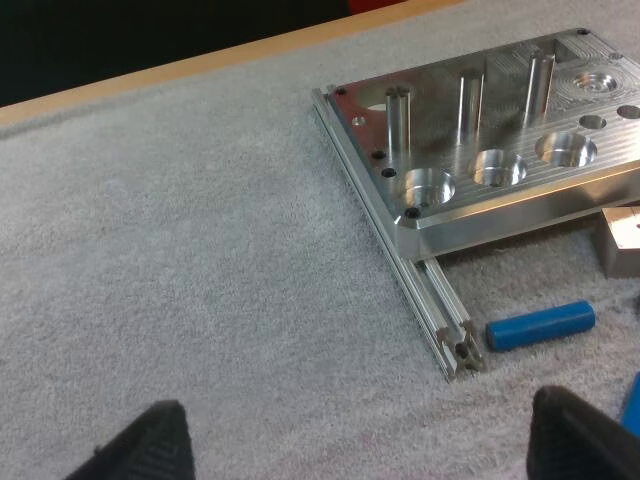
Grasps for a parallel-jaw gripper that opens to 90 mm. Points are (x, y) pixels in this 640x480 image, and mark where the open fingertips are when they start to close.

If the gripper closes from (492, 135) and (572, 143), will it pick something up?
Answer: No

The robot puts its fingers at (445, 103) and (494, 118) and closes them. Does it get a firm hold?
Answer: Yes

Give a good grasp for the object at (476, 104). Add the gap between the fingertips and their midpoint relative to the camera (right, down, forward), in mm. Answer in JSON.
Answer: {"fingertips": [[432, 109], [505, 114]], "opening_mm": 52, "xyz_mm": [100, -102, 449]}

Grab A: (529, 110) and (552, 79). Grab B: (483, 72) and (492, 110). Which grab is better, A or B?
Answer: A

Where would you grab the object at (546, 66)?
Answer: [[508, 81], [566, 104]]

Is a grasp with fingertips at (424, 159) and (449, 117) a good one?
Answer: No

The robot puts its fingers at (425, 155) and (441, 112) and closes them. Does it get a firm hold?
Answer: No

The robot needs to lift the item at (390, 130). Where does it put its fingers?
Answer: [[380, 152], [412, 106]]

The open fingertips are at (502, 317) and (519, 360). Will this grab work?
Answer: Yes

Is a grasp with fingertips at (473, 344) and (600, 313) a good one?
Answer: No

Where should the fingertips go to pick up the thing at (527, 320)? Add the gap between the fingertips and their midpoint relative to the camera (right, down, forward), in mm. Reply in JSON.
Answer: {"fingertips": [[525, 307], [553, 356]], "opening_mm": 39, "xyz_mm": [130, 50, 387]}

